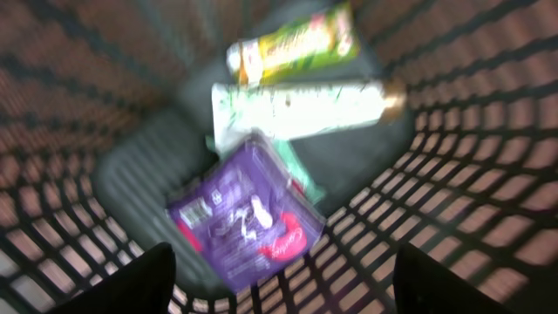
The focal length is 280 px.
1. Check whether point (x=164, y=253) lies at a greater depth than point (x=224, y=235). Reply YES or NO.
NO.
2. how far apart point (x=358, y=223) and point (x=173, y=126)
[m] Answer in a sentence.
They're about 0.24 m apart.
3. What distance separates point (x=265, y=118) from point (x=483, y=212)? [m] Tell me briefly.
0.21 m
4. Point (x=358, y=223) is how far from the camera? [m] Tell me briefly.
Around 0.30 m.
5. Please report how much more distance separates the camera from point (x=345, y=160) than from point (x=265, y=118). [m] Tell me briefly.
Roughly 0.05 m farther from the camera.
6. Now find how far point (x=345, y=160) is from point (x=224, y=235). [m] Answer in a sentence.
It's about 0.18 m.
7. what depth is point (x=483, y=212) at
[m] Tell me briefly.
0.21 m.
